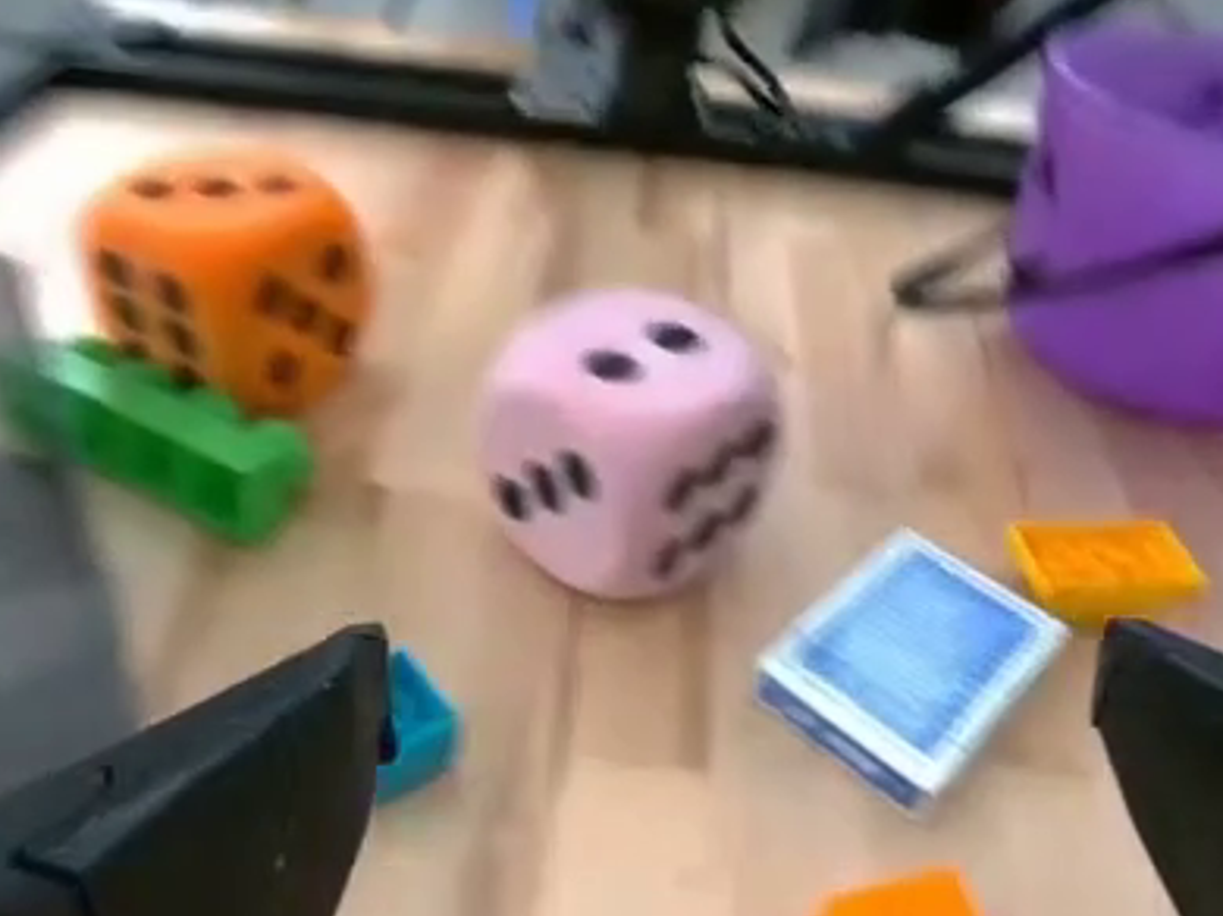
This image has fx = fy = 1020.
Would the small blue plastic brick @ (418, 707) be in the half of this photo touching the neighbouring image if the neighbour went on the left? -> yes
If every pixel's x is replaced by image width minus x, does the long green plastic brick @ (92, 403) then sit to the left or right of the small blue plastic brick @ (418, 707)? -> right
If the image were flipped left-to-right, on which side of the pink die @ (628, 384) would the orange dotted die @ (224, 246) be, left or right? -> right
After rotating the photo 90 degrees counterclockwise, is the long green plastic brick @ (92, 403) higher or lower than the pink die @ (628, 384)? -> lower
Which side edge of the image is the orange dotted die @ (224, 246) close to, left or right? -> left
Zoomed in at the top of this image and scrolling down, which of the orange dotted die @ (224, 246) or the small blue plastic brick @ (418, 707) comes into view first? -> the orange dotted die
